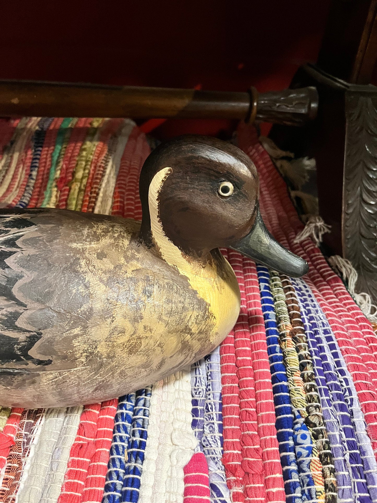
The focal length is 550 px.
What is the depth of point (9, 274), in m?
0.320
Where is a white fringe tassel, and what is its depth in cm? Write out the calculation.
Pixel: (313, 230)
Edges: (294, 242), (325, 223)
Apparent size = √((325 - 294)² + (242 - 223)²) = 36 px
Physical size ≈ 3.5 cm
Depth = focal length · physical size / apparent size = 550 · 3.5 / 36 = 53.5 cm
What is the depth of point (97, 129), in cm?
63.1
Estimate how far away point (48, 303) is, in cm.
31.9
